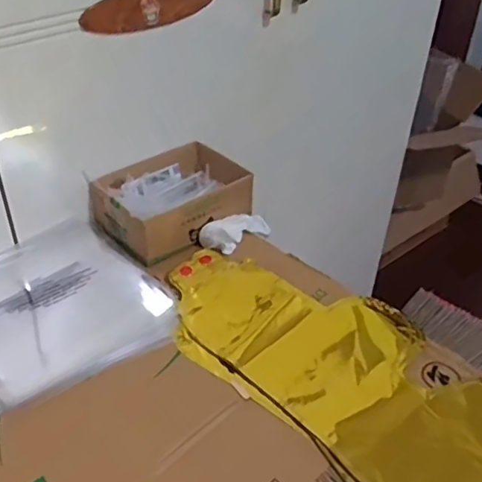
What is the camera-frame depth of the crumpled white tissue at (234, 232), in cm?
76.1
